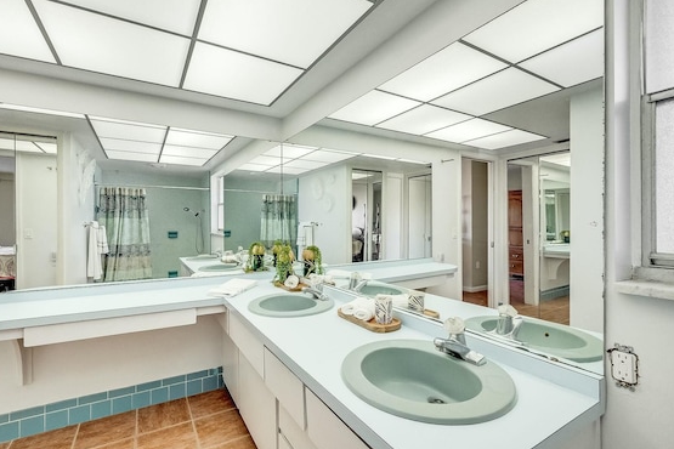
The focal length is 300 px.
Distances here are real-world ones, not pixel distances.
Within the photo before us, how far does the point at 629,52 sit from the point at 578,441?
3.50 feet

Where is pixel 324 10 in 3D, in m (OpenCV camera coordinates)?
(-0.06, -0.96, 1.34)

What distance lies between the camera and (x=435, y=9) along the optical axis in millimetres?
1393

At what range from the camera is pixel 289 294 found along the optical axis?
2.03 metres

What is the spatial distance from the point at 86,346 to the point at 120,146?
4.91ft

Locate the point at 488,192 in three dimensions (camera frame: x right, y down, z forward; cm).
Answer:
(64, -14, 132)

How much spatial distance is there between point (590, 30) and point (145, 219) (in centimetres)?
272

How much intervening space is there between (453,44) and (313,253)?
157 centimetres

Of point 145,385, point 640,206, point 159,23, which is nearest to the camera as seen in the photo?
point 640,206

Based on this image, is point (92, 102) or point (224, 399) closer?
point (92, 102)

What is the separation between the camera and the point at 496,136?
4.55ft

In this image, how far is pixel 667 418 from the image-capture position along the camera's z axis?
80 centimetres

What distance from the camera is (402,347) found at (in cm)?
119

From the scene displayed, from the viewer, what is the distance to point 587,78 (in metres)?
1.00

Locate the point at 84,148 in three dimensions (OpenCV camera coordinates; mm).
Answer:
(-1856, -555, 2079)

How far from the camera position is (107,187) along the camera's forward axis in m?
2.15

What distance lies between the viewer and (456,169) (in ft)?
5.00

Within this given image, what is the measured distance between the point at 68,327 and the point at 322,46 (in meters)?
2.07

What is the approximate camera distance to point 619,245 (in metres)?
0.88

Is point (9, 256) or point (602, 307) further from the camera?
point (9, 256)

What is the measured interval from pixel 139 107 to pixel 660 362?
2.85 metres

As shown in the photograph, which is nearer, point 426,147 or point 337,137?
point 426,147

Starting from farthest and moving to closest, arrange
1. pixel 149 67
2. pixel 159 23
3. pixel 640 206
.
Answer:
pixel 149 67
pixel 159 23
pixel 640 206
